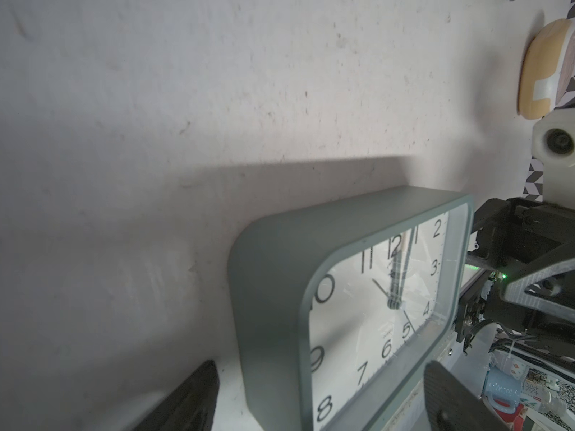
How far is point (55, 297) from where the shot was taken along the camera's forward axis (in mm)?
64

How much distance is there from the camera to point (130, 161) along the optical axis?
0.07 metres

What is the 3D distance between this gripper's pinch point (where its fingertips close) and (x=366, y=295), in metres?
0.04

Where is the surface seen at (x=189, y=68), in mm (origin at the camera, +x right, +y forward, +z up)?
(-28, 74, 40)

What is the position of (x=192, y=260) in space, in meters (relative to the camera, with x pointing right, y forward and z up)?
(-0.032, 0.084, -0.015)

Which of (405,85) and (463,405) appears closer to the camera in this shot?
(463,405)

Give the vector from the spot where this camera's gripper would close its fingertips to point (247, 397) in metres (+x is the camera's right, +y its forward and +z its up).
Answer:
(-0.023, 0.011, -0.022)

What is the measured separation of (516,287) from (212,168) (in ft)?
0.67

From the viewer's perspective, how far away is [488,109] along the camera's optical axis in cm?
25.4

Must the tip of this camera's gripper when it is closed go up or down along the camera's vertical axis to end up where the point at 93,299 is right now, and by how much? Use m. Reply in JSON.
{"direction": "up", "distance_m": 0.031}

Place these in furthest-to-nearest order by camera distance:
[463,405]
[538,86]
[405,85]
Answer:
[538,86] > [405,85] > [463,405]

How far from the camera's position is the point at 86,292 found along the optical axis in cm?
6.8

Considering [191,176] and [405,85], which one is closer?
[191,176]

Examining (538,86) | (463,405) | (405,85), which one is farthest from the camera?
(538,86)

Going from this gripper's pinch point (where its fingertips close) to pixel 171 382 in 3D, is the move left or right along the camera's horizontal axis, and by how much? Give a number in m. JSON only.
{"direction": "left", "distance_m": 0.047}

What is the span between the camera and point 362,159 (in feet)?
0.42

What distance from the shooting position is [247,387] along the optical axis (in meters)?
0.10

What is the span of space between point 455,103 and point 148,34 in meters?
0.22

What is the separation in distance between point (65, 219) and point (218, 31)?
0.213 ft

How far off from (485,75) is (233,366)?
306 millimetres

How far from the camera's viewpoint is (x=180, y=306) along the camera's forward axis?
3.33 inches

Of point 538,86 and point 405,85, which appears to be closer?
point 405,85

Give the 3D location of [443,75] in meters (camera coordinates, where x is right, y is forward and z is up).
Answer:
(0.112, 0.169, 0.094)

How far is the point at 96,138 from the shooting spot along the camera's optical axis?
0.211 ft

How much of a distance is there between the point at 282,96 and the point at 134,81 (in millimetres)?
48

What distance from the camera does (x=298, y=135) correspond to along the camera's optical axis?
0.10 meters

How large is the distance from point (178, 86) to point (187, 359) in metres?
0.09
